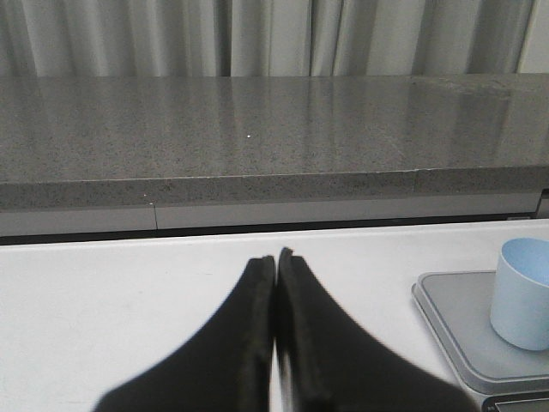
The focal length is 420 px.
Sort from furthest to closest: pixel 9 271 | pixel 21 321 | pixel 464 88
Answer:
pixel 464 88 → pixel 9 271 → pixel 21 321

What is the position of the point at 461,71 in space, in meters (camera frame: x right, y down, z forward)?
(0.528, -0.327, 1.205)

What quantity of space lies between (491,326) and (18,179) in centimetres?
58.7

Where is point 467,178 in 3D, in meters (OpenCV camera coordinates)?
(0.279, -0.013, 0.617)

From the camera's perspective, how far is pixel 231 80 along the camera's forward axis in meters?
1.107

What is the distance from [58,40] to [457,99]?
986mm

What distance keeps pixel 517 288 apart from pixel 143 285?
40.2 centimetres

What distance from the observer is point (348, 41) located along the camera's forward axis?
1.134 metres

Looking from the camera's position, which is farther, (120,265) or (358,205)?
(358,205)

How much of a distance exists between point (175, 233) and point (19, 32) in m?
0.803

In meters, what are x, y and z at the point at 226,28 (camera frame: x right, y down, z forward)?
(-0.127, -0.414, 1.106)

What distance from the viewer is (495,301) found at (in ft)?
1.328

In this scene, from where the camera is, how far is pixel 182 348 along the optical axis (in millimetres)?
73

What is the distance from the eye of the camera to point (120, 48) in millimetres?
1101

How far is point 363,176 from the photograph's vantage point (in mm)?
596

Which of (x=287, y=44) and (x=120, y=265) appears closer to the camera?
(x=120, y=265)

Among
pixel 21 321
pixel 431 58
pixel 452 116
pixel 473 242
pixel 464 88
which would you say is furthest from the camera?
pixel 431 58

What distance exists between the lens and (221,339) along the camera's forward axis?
0.248 ft

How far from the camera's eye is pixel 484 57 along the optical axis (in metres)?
1.211

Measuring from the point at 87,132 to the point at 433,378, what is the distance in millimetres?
756

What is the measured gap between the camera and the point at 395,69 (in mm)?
1197

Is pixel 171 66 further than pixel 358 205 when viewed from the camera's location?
Yes

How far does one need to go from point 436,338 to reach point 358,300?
9.6 centimetres
